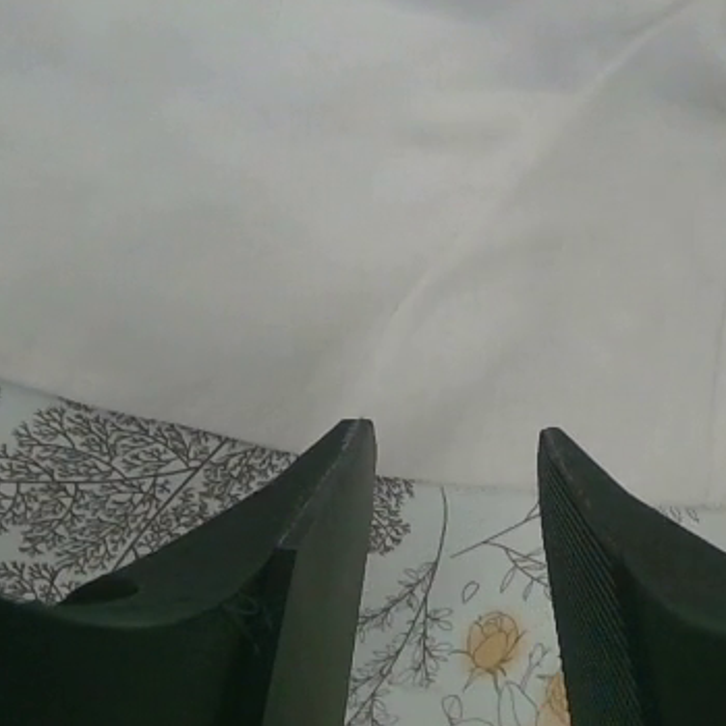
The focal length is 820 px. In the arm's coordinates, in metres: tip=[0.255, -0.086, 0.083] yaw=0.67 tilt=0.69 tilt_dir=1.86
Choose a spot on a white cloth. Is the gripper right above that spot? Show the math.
White cloth: pixel (457, 140)
Spot straight below the gripper: (376, 352)
Gap right in the image: about 0.021 m
Gap up in the image: about 0.054 m
Image right, in the arm's axes = (cos(yaw), sin(yaw)) = (cos(0.67), sin(0.67)) = (0.784, 0.621)
Image up, in the arm's axes = (-sin(yaw), cos(yaw)) = (-0.621, 0.784)
Move = gap right * image right + gap up * image up = 0.021 * (0.784, 0.621) + 0.054 * (-0.621, 0.784) = (-0.017, 0.055) m
New position = tip + move = (0.255, -0.086) + (-0.017, 0.055) = (0.238, -0.031) m
Distance to move = sqrt((-0.017)^2 + 0.055^2) = 0.058 m
Lined up (within 0.02 m)? 0.058 >= 0.02, so no
